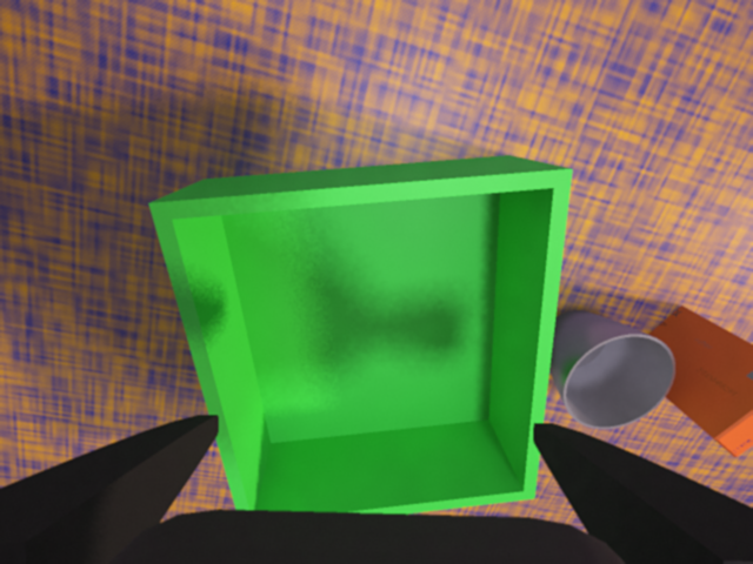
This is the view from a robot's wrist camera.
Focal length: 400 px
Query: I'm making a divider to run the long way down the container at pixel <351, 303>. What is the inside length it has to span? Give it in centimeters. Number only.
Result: 12.3
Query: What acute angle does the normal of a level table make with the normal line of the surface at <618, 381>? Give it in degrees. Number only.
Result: 78
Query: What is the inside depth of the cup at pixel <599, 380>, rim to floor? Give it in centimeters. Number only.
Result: 3.3
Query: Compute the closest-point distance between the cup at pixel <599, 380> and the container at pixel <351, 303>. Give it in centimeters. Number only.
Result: 1.3
